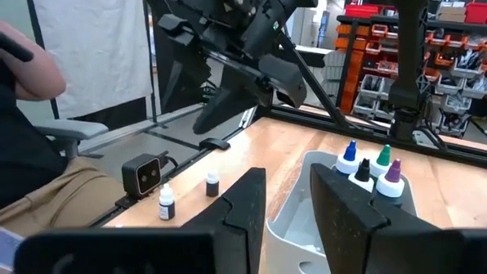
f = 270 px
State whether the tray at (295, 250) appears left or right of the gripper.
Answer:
Should be right.
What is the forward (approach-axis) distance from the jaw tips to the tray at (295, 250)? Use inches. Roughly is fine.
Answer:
Approximately 3 in.
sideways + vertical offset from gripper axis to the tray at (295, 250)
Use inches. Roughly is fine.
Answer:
Go 1 in to the right and 4 in down.
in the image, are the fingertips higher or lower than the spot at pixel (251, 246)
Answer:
In the image, the fingertips appear higher than the spot at pixel (251, 246).
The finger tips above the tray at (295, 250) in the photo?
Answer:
Yes.
